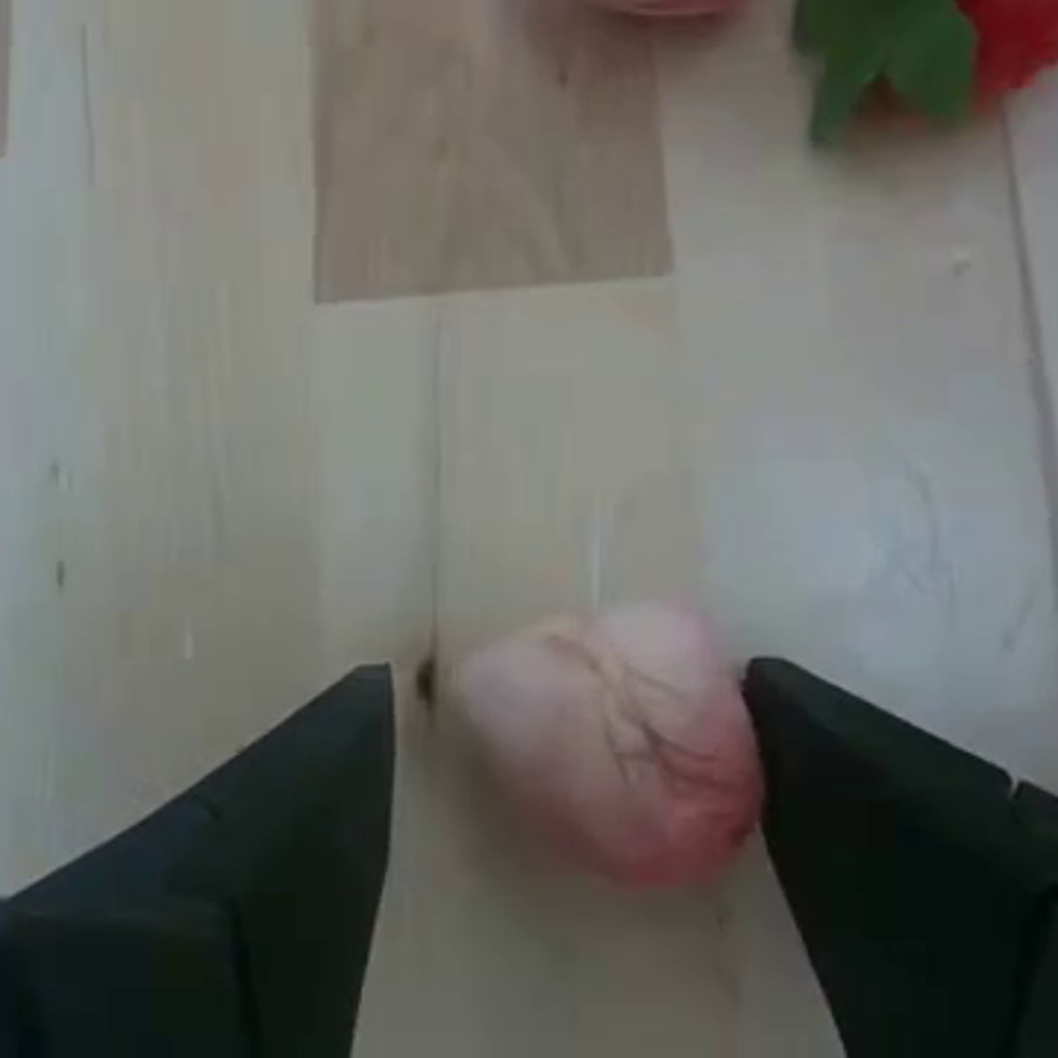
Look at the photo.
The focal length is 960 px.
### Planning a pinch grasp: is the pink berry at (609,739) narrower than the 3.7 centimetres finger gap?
Yes

